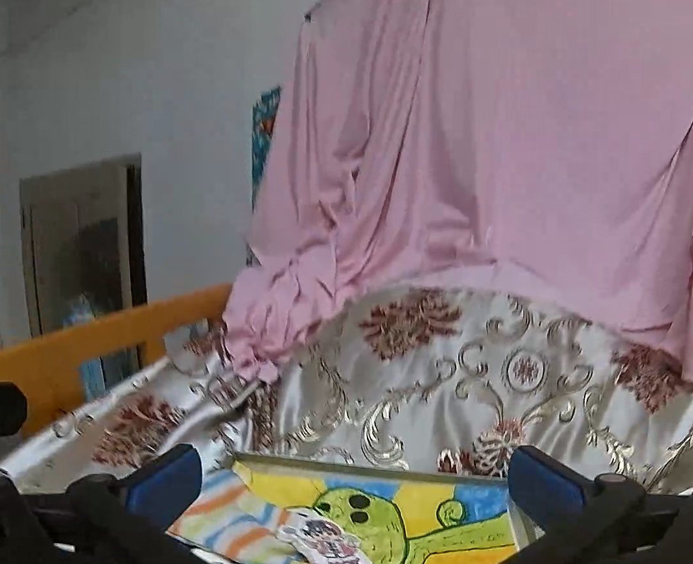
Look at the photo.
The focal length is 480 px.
- camera distance difference the point at (108, 296) vs the point at (383, 426): 105.5 cm
- camera distance difference the point at (408, 183) vs the point at (533, 330): 40.5 cm
- camera distance difference the point at (218, 269) vs the point at (661, 23): 66.0 cm
- the point at (615, 195) camera distance: 87.8 cm
- spatial distance the point at (533, 330) to the point at (383, 426): 26.9 cm
- 3D distance between the point at (108, 296) and the point at (218, 269): 54.5 cm
